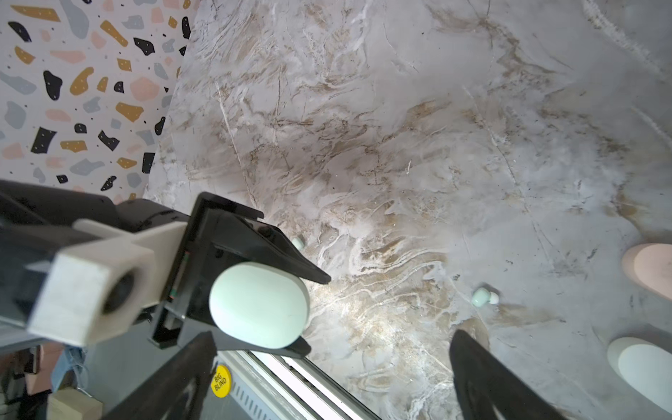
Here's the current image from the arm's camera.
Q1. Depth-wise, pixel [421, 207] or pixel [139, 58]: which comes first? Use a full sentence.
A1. Of pixel [421, 207] and pixel [139, 58], the camera is closer to pixel [421, 207].

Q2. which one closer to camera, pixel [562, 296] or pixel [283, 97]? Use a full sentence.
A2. The nearer to the camera, of pixel [562, 296] and pixel [283, 97], is pixel [562, 296].

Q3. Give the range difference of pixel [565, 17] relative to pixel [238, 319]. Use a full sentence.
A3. Along the optical axis, pixel [565, 17] is offset behind pixel [238, 319] by 134 millimetres.

